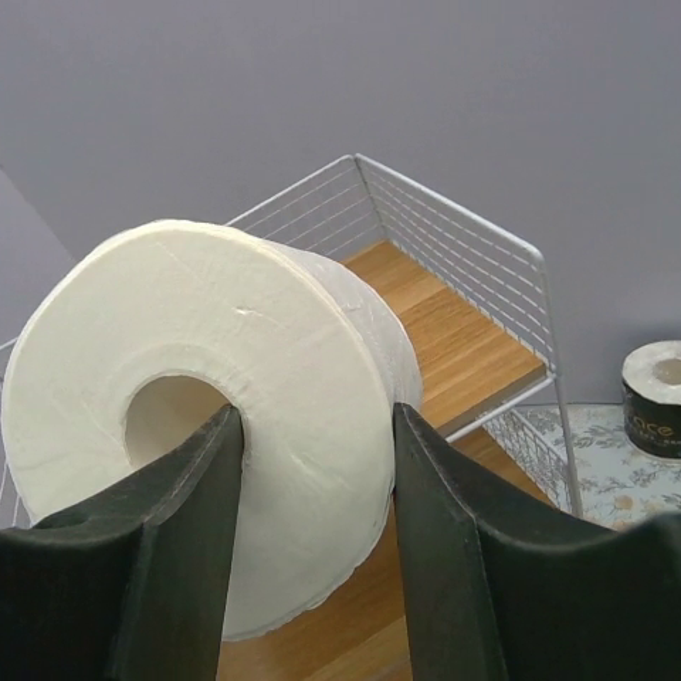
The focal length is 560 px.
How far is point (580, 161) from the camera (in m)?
0.543
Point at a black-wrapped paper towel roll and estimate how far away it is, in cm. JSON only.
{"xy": [677, 379], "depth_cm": 60.1}
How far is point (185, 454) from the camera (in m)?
0.105
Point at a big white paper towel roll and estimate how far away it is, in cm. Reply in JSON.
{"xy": [182, 319], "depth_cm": 13.9}
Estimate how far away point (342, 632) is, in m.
0.386
